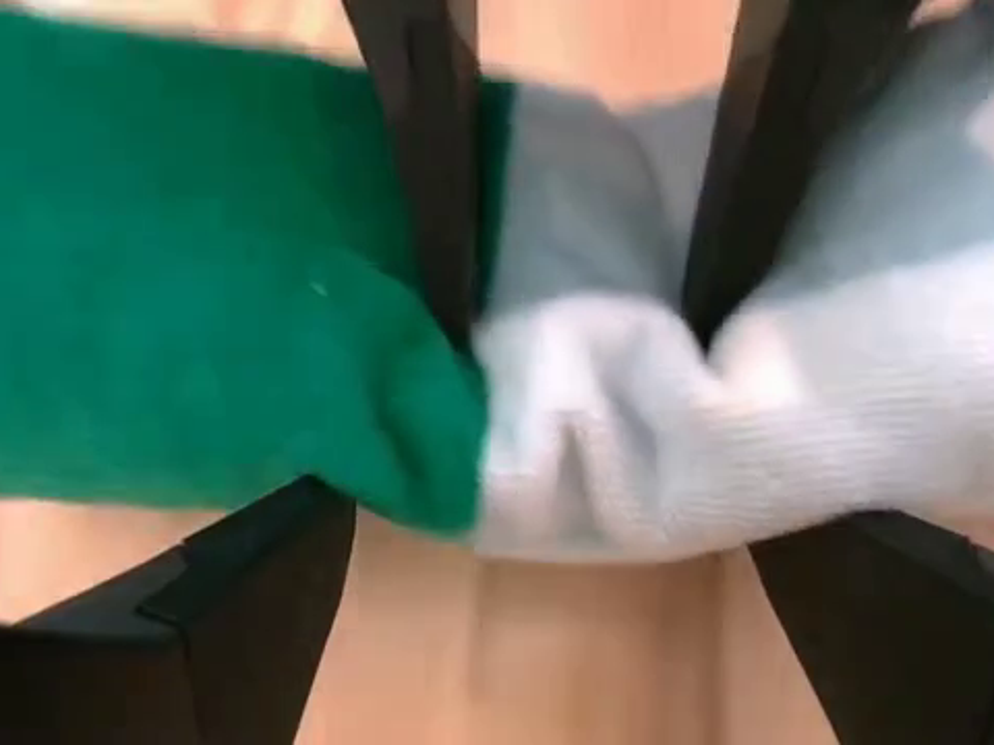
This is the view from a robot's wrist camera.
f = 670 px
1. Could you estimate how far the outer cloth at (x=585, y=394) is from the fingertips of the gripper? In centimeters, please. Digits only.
2.3
